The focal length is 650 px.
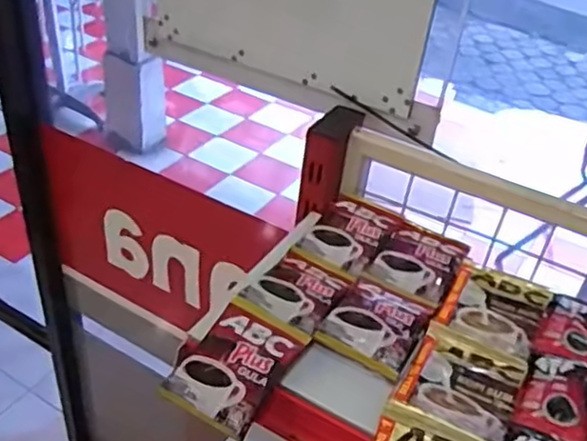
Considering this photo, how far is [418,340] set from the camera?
568 millimetres

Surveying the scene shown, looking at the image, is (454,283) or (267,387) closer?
(267,387)

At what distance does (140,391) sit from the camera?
160.9 centimetres

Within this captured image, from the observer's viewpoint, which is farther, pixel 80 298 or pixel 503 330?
pixel 80 298

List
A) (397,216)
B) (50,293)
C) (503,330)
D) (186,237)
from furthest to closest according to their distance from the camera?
(186,237) → (50,293) → (397,216) → (503,330)

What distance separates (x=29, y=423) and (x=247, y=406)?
1532 mm

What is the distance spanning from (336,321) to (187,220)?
1.165m

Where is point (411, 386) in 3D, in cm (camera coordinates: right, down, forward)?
(9.2, 12.9, 50.5)

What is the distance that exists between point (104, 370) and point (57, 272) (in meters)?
0.347

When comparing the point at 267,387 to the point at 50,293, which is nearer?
the point at 267,387

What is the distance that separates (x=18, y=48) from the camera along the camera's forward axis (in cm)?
105.7

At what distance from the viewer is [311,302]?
22.52 inches

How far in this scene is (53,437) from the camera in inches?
70.19

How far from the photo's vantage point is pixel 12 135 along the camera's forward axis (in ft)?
3.721

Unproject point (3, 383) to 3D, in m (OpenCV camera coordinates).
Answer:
(-0.852, 0.477, 1.843)

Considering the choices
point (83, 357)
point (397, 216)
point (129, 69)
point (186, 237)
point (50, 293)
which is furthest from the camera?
point (129, 69)

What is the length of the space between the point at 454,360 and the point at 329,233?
19.2cm

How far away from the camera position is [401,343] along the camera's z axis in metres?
0.543

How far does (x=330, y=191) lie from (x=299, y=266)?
13.1cm

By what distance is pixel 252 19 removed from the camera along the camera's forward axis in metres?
0.746

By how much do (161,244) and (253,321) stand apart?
1.908 ft

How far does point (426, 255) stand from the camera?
0.647 m

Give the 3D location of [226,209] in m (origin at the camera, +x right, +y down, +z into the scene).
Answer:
(-0.180, -0.030, 1.743)
